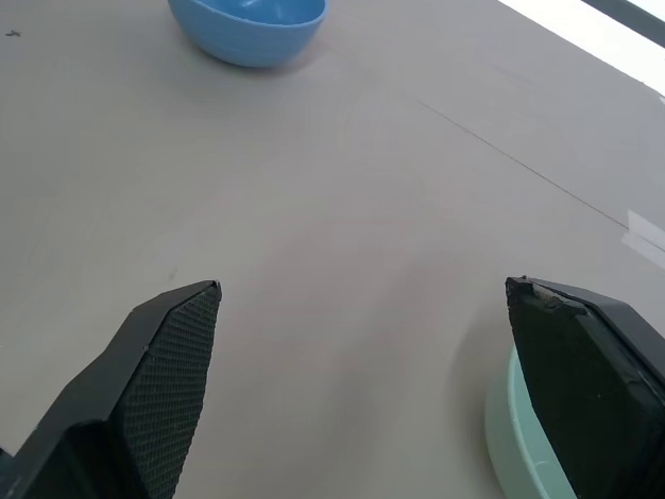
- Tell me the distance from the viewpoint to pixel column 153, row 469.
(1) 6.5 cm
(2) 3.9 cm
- (1)
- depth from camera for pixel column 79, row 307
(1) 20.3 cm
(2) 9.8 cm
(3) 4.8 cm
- (1)
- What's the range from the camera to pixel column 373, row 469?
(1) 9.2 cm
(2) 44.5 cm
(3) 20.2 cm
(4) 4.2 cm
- (3)
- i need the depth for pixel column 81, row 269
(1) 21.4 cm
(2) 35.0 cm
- (1)
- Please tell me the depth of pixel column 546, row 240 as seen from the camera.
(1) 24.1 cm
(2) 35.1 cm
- (2)
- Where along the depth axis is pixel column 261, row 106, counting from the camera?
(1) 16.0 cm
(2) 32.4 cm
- (2)
